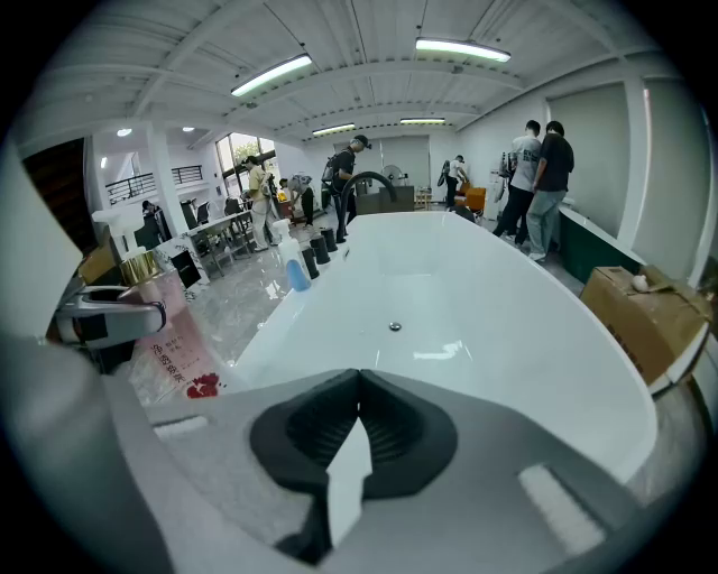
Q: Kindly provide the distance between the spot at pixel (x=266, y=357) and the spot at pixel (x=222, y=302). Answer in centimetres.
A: about 192.6 centimetres
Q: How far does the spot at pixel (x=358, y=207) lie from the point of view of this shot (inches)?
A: about 91.9 inches
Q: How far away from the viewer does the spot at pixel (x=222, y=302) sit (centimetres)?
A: about 160.2 centimetres
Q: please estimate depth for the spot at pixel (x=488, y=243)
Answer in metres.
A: about 0.657 metres
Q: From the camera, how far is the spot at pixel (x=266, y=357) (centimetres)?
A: about 25.6 centimetres
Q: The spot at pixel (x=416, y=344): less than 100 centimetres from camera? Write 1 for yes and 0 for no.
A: 1
